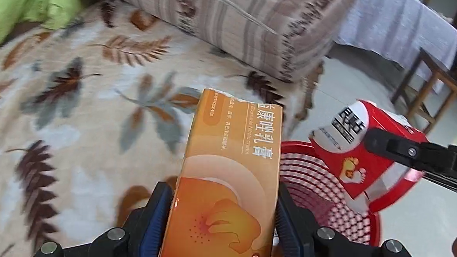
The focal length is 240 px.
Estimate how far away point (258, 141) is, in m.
0.116
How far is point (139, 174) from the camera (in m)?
0.253
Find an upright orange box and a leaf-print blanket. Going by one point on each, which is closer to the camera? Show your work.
Upright orange box: pixel (222, 197), depth ~ 9.9 cm
Leaf-print blanket: pixel (28, 115), depth ~ 27.6 cm
Depths: 9.9 < 27.6
Answer: upright orange box
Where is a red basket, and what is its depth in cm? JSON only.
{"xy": [331, 201], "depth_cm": 33.5}
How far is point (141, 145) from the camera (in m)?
0.281
